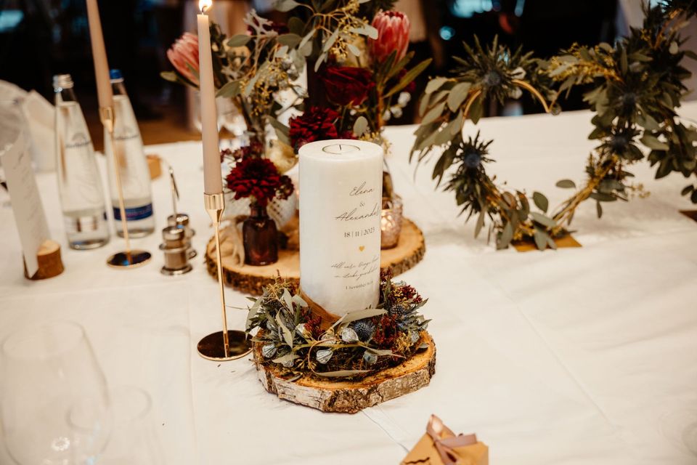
Can you tell whether the white pillar candle at column 341, row 224 is broader than 52 millimetres? Write 1 for yes and 0 for no.
=> 1
How big is the glass water bottle at column 78, row 171 along its longest side in millimetres? Number only.
=> 266
Okay, and how long is the large wooden log slice with bark at column 351, row 389 in millimetres? Number only.
=> 189
